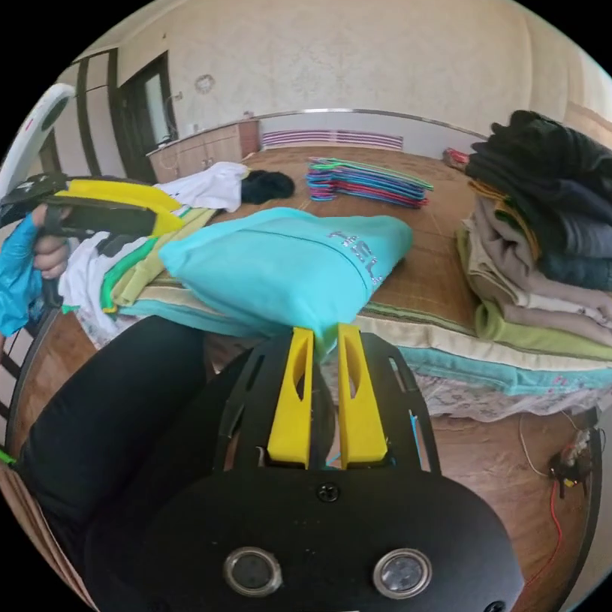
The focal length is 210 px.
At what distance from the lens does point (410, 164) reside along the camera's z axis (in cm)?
123.6

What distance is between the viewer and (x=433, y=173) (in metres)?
1.08

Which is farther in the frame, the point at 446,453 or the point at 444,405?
the point at 446,453

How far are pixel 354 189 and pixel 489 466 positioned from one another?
125.7cm

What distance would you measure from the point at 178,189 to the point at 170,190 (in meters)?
0.10

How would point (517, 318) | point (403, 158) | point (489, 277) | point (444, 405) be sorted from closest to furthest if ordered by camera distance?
1. point (517, 318)
2. point (489, 277)
3. point (444, 405)
4. point (403, 158)

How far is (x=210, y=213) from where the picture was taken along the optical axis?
0.61 meters

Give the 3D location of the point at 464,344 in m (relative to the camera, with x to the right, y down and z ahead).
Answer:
(0.248, 0.055, 0.267)

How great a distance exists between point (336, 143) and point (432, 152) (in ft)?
3.13

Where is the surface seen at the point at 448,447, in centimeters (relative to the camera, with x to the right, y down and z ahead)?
(58.1, 57.3, 61.2)

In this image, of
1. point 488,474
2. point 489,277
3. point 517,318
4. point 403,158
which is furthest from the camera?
point 403,158

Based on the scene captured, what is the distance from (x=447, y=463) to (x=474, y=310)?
0.73 metres

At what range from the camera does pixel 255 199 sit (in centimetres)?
66.5

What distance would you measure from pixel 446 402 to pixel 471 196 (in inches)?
40.35

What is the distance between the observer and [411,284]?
352mm

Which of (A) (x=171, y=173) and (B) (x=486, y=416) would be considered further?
(A) (x=171, y=173)

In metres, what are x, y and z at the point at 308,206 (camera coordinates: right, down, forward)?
(0.002, -0.310, 0.622)

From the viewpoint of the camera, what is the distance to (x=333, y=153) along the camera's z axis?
58.10 inches

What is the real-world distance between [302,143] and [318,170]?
1.80 meters

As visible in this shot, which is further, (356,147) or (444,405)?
(356,147)

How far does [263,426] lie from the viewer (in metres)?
0.06

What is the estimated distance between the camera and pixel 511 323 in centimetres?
23.2

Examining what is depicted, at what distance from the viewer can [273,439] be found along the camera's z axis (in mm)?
60
